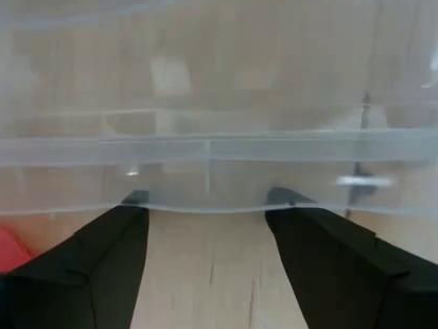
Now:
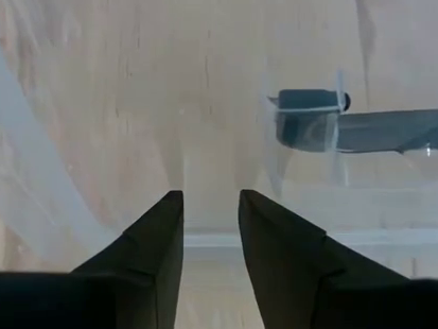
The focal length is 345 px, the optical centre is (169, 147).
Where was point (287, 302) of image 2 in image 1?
on the gripper
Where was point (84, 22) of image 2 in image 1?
out of view
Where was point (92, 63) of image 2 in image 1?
out of view
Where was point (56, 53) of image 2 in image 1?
out of view
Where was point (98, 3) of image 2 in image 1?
out of view
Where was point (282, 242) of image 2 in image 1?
on the gripper
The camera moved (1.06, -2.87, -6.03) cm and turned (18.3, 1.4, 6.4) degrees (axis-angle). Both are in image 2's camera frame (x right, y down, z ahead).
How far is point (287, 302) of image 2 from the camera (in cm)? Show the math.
Match in image 1: it moves with the camera, so can't triangulate
Estimated depth ~ 6.8 cm
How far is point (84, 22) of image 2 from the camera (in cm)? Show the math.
Match in image 1: out of view, so can't triangulate
Estimated depth ~ 17.8 cm
